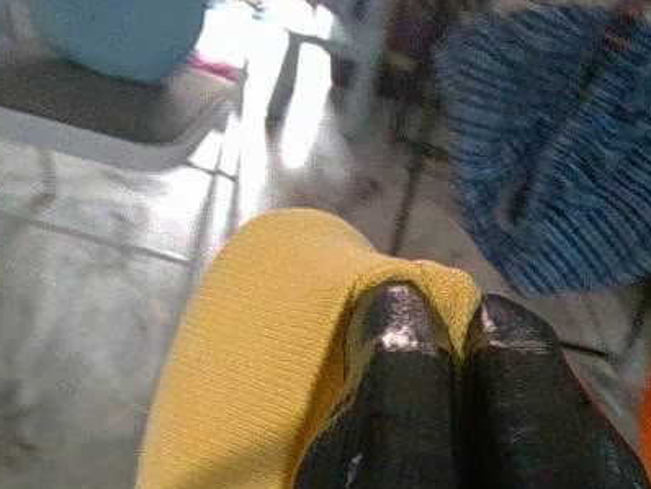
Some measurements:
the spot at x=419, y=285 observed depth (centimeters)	9.3
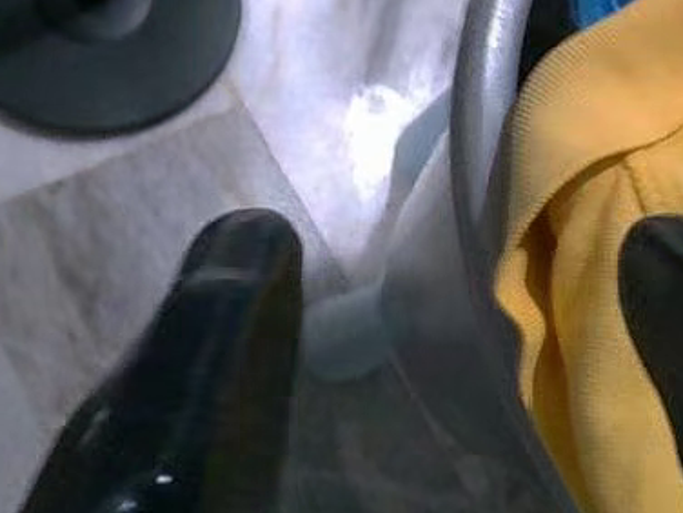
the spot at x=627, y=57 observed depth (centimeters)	17.2
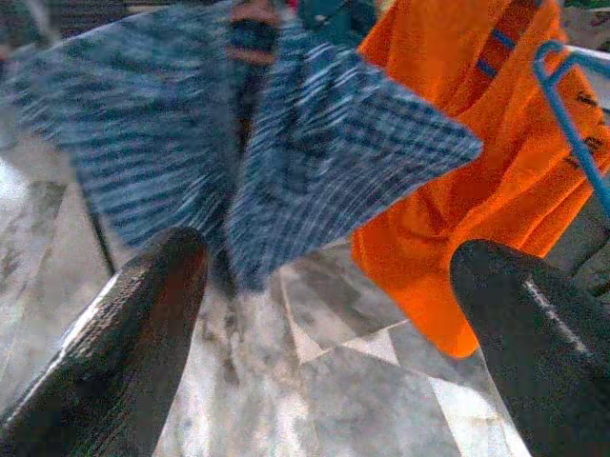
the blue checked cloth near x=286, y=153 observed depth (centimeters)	33.0
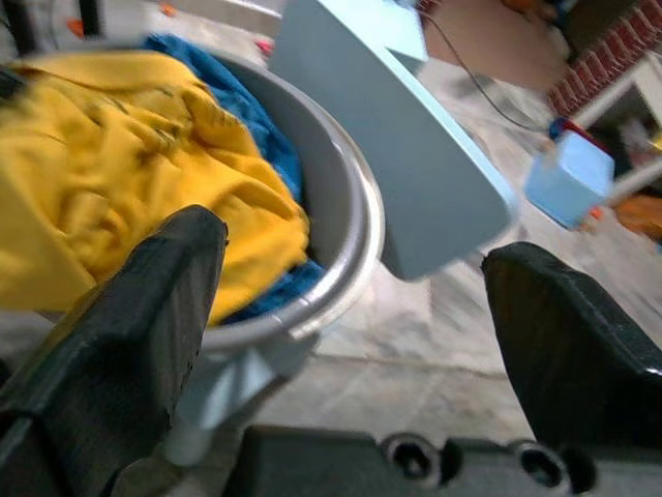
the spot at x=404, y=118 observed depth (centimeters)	43.7
